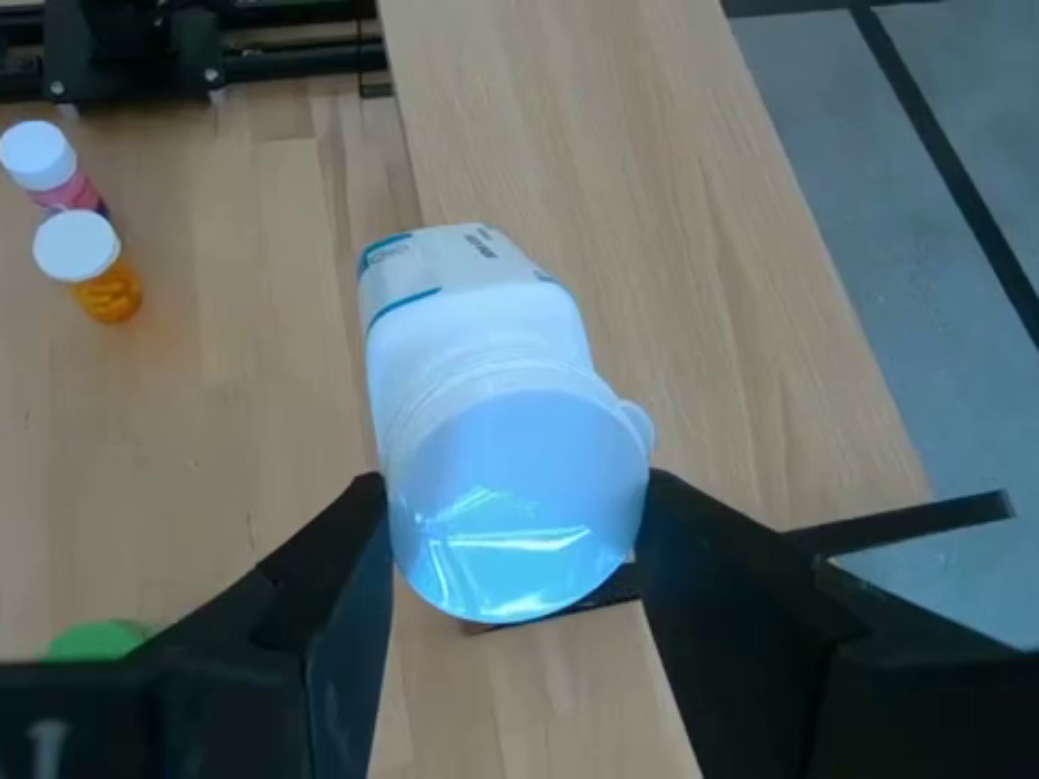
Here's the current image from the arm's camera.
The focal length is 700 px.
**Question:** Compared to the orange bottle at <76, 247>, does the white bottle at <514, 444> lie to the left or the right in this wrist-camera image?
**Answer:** Right.

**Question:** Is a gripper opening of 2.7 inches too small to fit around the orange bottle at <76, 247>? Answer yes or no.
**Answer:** No.

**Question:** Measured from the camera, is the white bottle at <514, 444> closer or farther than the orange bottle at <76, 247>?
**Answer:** Closer.

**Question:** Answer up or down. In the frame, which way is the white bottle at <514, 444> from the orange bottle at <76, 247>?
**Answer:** Down.

